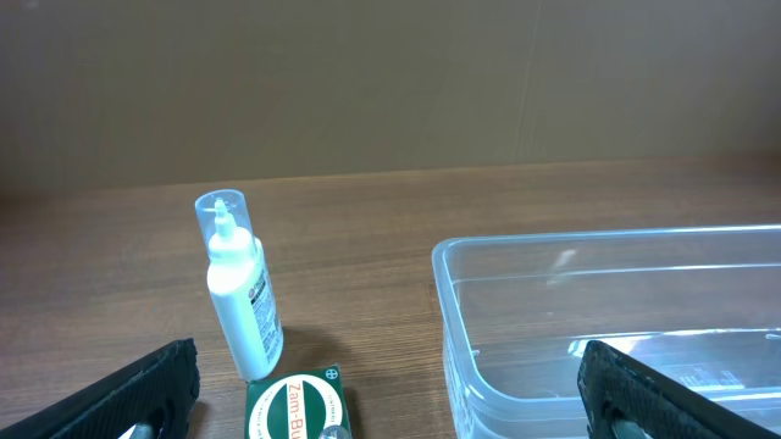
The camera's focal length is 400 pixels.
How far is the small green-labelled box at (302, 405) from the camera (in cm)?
24.0
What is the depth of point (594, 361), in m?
0.088
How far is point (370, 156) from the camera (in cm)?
60.7
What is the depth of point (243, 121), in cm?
56.0
